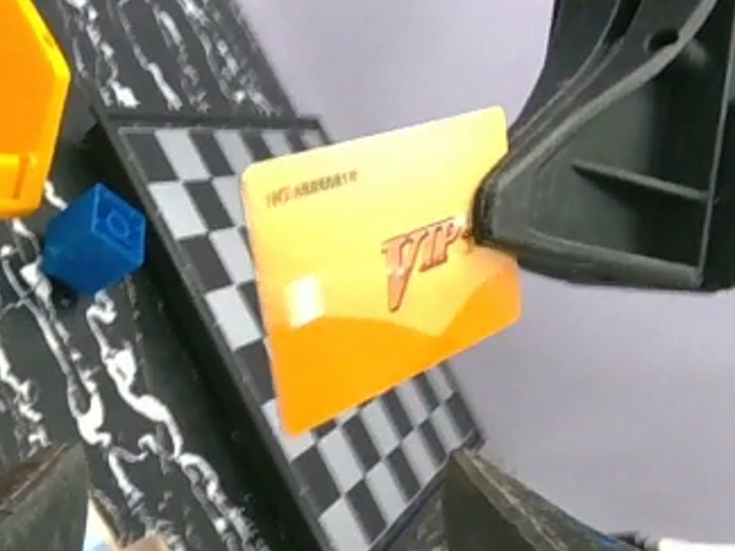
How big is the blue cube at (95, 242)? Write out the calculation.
Actual span ≈ 5.0 cm
Edges: (59, 279), (131, 207)
Span in the image = √((131 - 59)² + (279 - 207)²) = 102 px
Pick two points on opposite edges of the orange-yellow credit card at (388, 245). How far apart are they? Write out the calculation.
Actual span ≈ 5.4 cm
Edges: (370, 137), (412, 378)
Span in the image = √((412 - 370)² + (378 - 137)²) = 245 px
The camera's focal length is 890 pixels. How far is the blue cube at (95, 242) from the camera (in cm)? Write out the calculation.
Distance from the camera = focal length · actual span / span in the image = 890 · 5.0 / 102 = 43.6 cm
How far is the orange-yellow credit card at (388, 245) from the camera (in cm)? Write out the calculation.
Distance from the camera = focal length · actual span / span in the image = 890 · 5.4 / 245 = 19.6 cm
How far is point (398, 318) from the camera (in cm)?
19.5
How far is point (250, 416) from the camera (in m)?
0.495
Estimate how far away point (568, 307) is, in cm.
76.3
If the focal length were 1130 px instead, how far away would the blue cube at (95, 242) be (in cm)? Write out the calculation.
Distance from the camera = focal length · actual span / span in the image = 1130 · 5.0 / 102 = 55.4 cm
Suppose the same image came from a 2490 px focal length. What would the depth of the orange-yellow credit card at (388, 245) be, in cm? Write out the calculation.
Distance from the camera = focal length · actual span / span in the image = 2490 · 5.4 / 245 = 54.9 cm
